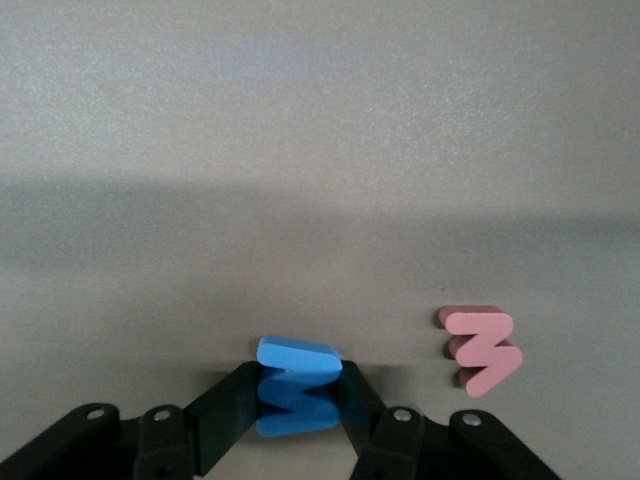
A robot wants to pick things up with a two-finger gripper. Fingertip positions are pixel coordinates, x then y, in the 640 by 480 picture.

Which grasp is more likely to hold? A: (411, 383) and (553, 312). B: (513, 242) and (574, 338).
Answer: A

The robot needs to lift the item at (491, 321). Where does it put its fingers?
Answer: [[421, 362], [536, 319]]

